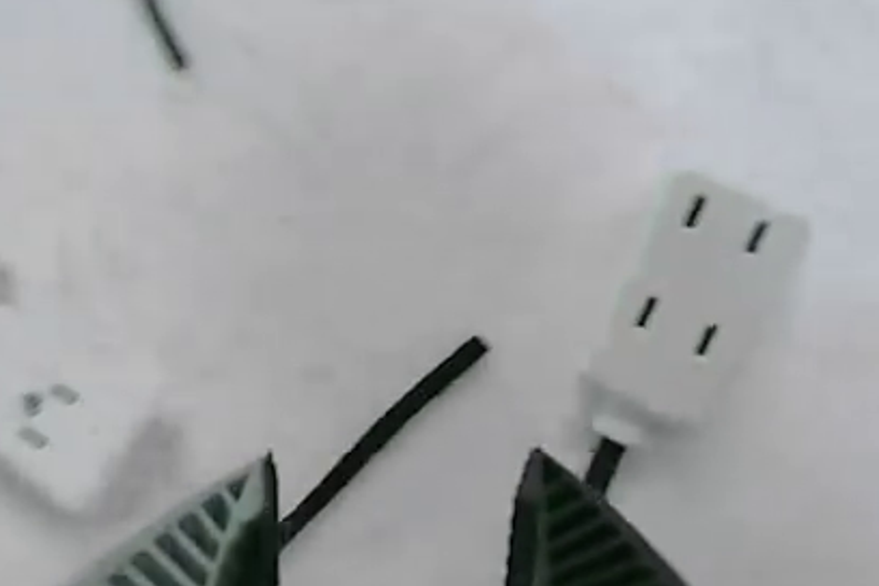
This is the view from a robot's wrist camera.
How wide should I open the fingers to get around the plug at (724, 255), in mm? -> My estimate is 26 millimetres.
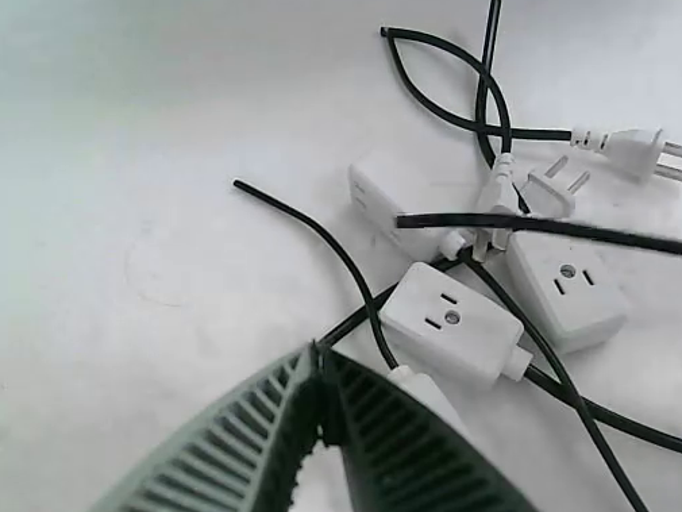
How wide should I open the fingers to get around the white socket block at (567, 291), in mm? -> My estimate is 30 millimetres.
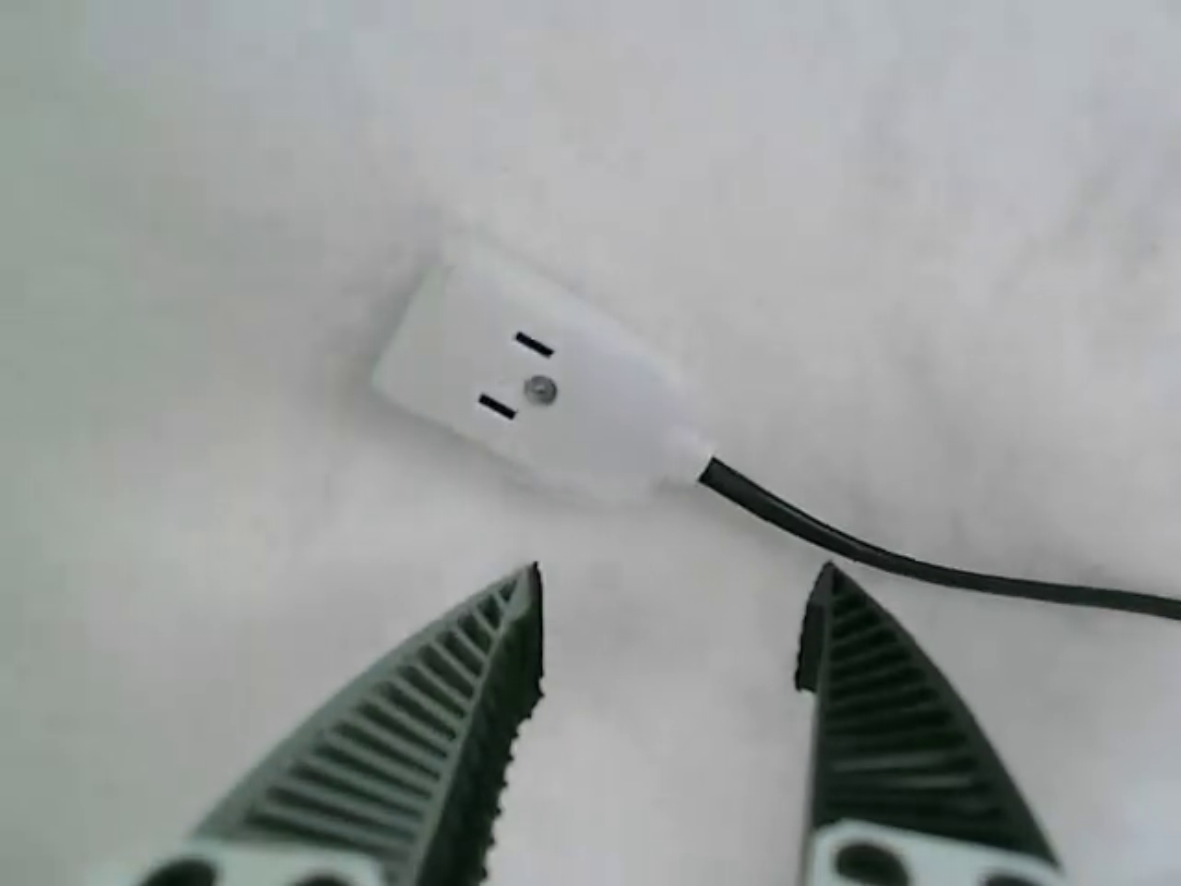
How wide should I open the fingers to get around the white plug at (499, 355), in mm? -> My estimate is 26 millimetres.
